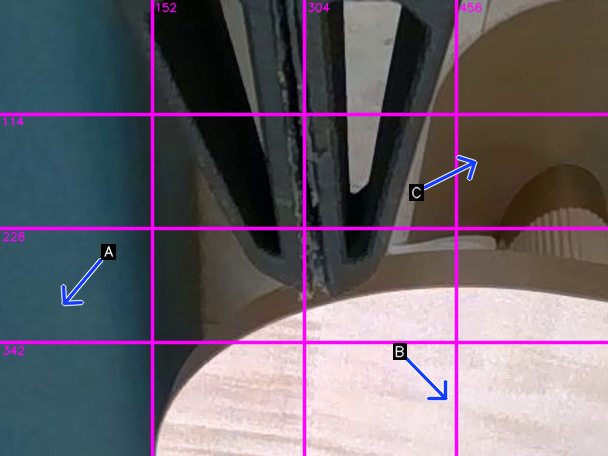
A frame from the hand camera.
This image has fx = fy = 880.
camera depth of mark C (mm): 1128
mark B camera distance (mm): 350
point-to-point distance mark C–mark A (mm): 560
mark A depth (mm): 808
